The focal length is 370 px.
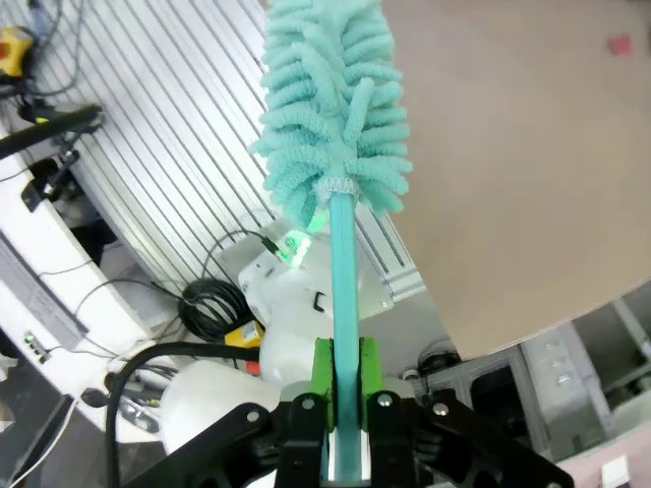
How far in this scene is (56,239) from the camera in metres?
0.554

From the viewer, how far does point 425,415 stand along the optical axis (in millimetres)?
96

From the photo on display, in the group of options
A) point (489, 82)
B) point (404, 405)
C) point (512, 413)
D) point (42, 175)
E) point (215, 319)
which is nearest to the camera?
point (404, 405)

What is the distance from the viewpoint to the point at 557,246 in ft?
1.339

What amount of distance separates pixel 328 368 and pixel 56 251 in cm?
67.8

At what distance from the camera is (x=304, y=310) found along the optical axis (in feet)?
1.494

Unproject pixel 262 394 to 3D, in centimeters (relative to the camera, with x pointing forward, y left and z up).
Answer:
(31.3, 5.5, -12.9)

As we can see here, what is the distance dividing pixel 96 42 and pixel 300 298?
0.551 m

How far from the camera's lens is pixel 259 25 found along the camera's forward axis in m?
0.447

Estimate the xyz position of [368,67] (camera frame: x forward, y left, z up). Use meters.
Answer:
(0.132, -0.018, 0.073)

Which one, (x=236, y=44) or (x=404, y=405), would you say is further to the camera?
(x=236, y=44)

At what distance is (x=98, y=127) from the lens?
0.544m

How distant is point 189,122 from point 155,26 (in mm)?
172

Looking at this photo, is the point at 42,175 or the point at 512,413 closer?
the point at 42,175

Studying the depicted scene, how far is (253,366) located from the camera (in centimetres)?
63.5

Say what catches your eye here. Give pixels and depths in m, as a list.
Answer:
- handle (344, 295): 0.128 m

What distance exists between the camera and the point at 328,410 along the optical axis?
10.8 centimetres

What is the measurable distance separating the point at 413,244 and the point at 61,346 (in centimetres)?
83.6
